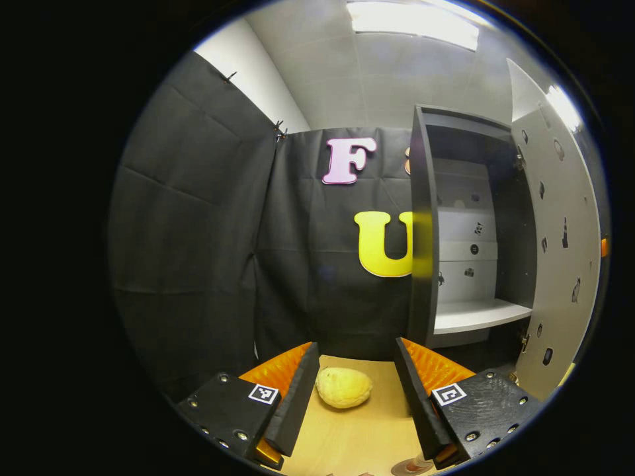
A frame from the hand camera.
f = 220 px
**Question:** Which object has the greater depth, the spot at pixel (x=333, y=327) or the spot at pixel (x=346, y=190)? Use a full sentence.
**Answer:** Looking at the spot at pixel (x=333, y=327) and the spot at pixel (x=346, y=190), the one further back is the spot at pixel (x=346, y=190).

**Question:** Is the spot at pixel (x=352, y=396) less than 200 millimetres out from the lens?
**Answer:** Nope

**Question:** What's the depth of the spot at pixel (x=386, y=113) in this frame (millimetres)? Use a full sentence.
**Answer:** Along the camera's viewing axis, the spot at pixel (x=386, y=113) is 2452 millimetres out.

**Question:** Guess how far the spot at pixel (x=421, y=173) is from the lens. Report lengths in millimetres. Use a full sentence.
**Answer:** From the lens, the spot at pixel (x=421, y=173) is about 505 millimetres away.

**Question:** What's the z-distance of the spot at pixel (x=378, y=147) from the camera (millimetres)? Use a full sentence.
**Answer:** The z-distance from the camera to the spot at pixel (x=378, y=147) is 1085 millimetres.

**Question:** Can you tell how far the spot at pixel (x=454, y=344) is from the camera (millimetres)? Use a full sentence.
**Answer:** The estimated depth of the spot at pixel (x=454, y=344) from the camera is 587 millimetres.

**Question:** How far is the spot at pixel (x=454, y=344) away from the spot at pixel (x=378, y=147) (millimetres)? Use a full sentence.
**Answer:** The spot at pixel (x=454, y=344) and the spot at pixel (x=378, y=147) are 1202 millimetres apart.

